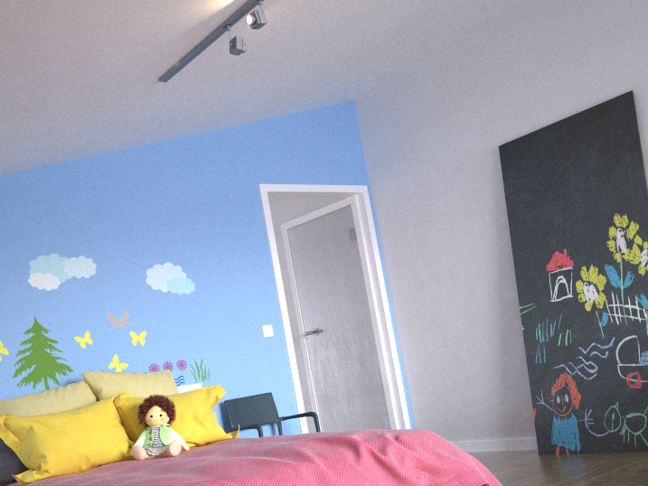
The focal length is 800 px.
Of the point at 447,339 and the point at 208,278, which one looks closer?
the point at 208,278

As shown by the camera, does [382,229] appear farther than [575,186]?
Yes

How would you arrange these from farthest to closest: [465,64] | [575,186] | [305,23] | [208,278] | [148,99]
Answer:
[465,64] > [208,278] > [575,186] > [148,99] > [305,23]

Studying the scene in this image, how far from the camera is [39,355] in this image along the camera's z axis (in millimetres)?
4446

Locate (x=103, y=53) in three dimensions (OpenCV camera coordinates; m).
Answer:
(-0.88, -0.75, 3.25)

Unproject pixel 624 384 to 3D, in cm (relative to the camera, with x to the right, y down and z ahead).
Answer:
(171, 80, 454)

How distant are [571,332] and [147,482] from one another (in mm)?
2993

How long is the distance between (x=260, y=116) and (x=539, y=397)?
8.79 feet

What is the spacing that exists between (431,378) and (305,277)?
1488mm

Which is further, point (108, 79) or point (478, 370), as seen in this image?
point (478, 370)

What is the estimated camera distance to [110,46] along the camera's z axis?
3.20 m

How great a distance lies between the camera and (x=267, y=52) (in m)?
4.15

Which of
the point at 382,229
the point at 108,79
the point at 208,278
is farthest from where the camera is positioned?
the point at 382,229

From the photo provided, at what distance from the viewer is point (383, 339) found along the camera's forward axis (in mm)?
6184

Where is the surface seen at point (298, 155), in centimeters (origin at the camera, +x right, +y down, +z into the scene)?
(-19, -64, 601)

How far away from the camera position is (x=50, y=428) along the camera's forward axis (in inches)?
149

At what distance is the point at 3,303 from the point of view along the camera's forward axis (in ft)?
14.4

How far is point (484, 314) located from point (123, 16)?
343 cm

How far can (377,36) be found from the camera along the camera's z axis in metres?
4.69

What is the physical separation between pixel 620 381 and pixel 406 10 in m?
2.38

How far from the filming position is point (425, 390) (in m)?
5.99

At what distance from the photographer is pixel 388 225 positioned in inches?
246

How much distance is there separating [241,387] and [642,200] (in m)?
2.69
